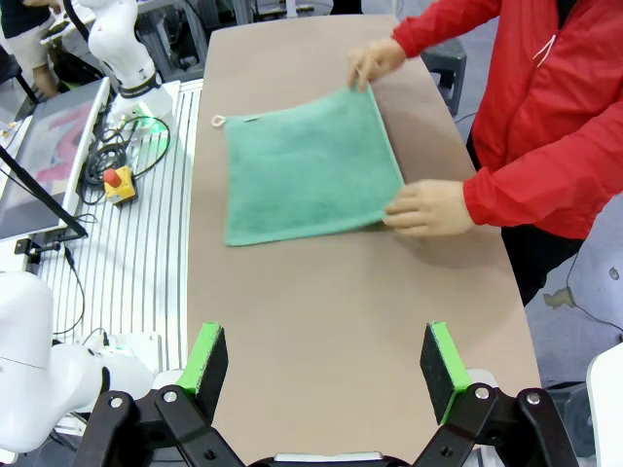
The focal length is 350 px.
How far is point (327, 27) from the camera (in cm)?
93.8
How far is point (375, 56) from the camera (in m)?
0.659
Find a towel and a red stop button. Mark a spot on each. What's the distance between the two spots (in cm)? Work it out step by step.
Towel: at (306, 166), depth ≈ 70.5 cm
Red stop button: at (117, 178), depth ≈ 78.9 cm
Difference across the image ≈ 48.1 cm
Depth difference = 78.9 - 70.5 = 8.4 cm
Total distance = √(difference across the image² + depth difference²) = √(48.1² + 8.4²) = 48.8 cm
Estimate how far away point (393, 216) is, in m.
0.533
